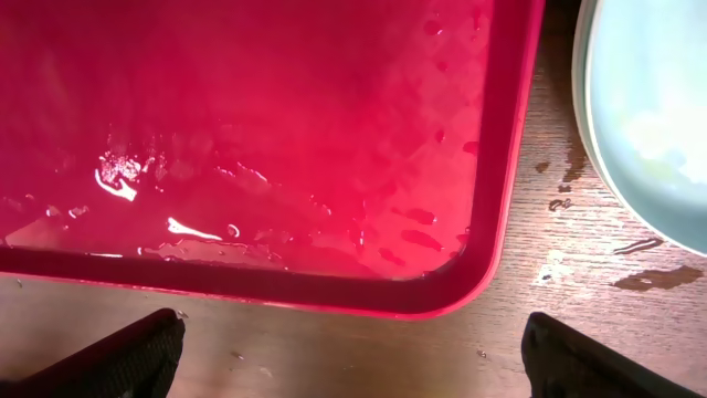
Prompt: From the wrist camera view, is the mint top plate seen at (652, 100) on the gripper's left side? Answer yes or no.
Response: no

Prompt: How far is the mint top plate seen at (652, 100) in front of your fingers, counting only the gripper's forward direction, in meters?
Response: 0.063 meters more.

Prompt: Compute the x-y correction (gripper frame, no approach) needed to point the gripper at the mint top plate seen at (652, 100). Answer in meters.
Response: It's 0.111 meters to the right and 0.050 meters up.

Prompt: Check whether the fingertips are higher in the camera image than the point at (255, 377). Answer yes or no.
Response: Yes.

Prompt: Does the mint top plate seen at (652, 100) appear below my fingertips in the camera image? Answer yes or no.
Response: No.

